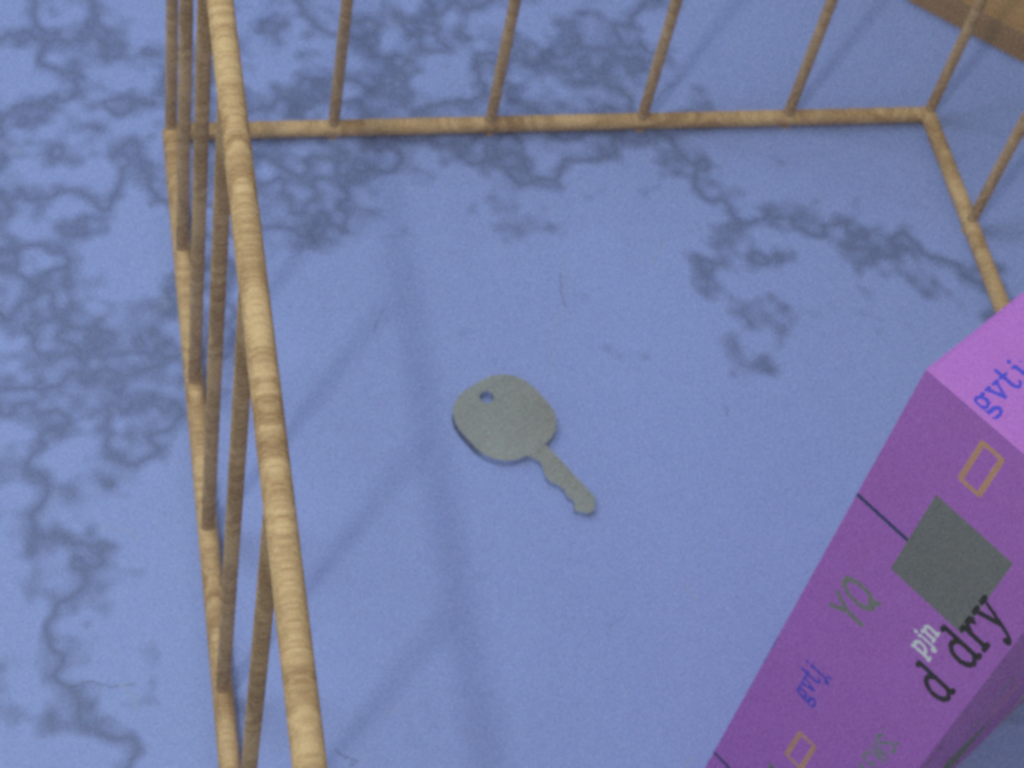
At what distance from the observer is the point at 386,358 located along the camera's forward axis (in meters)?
0.537

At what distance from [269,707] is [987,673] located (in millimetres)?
187

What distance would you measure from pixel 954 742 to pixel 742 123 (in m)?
0.247

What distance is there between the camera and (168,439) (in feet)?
1.675

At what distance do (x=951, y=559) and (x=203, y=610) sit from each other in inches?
8.16

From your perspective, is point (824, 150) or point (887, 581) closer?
point (887, 581)

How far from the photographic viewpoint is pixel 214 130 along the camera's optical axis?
56.8 centimetres

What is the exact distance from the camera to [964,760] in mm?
491

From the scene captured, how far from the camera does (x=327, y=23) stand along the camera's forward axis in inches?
23.95

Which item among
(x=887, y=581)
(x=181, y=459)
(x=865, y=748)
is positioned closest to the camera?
(x=887, y=581)

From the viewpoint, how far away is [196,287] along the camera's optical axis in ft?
1.577

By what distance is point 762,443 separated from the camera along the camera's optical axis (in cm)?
53.9

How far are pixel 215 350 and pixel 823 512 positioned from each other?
187 millimetres

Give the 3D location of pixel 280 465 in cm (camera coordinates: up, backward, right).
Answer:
(-1.3, -30.6, -3.7)

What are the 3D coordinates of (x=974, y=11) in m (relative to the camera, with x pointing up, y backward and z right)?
(0.113, -0.582, 0.140)

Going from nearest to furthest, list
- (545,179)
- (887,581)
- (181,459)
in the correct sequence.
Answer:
1. (887,581)
2. (181,459)
3. (545,179)

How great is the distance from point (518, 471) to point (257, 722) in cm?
16.1

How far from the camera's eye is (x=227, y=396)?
52.1 cm

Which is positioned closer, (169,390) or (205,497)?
(205,497)

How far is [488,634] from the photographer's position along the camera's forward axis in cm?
49.1

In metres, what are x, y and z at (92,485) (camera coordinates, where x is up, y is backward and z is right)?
(-0.026, -0.499, -0.109)

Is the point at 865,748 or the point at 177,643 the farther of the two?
the point at 177,643

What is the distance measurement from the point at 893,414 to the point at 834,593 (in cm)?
17.7
